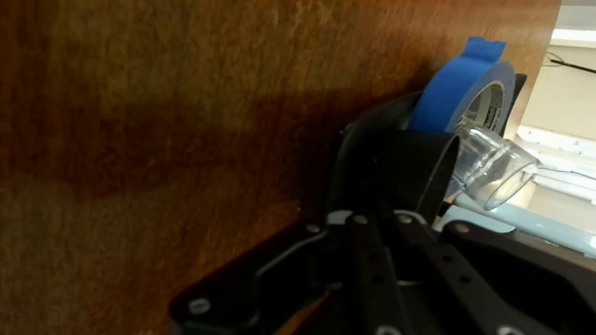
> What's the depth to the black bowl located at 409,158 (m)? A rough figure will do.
~0.16 m
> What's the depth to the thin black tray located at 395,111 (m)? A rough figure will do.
~0.19 m
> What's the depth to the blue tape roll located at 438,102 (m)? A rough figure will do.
~0.20 m
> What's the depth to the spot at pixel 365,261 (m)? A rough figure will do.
~0.09 m
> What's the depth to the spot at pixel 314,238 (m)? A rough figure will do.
~0.12 m
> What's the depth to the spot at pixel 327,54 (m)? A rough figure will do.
~0.18 m
